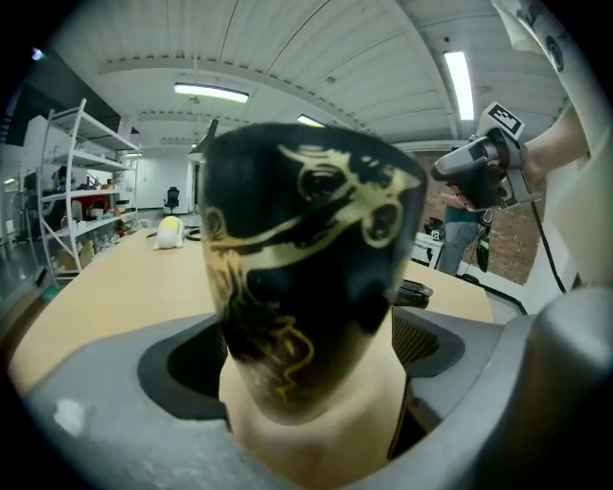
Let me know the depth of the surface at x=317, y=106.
1.89 m
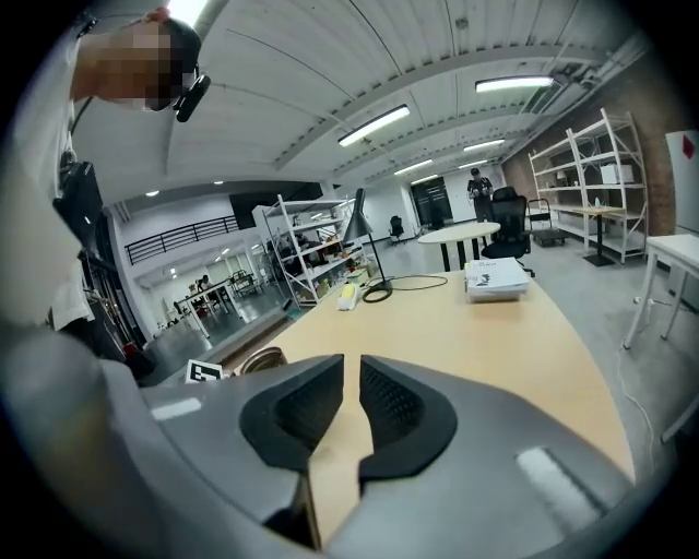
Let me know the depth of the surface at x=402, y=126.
2.38 m
